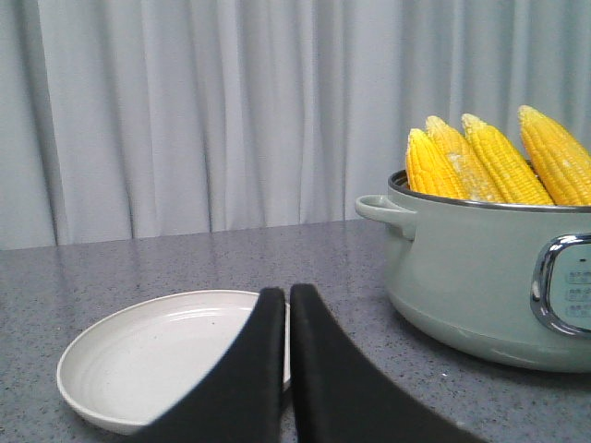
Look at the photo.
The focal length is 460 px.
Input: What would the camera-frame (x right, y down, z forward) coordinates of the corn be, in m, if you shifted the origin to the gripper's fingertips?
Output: (0.228, -0.045, 0.329)
